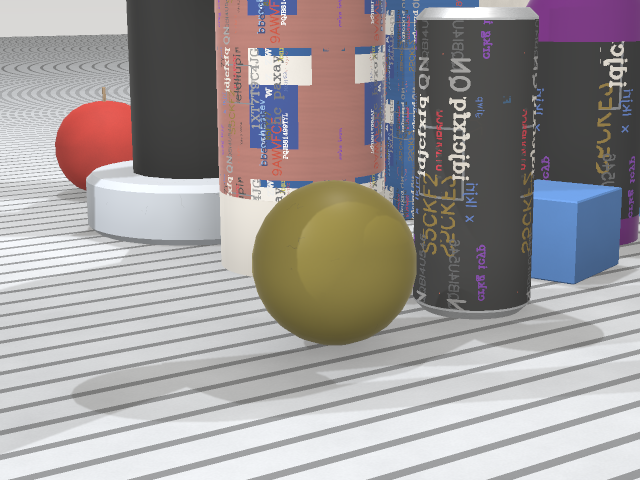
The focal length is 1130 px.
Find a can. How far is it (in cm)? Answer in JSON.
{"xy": [474, 159], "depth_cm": 47.8}
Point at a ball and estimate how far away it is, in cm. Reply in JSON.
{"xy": [334, 262], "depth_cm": 42.5}
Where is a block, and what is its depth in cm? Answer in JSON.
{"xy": [574, 230], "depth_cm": 55.0}
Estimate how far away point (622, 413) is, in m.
0.382
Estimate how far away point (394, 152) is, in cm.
72.5
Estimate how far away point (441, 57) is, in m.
0.476
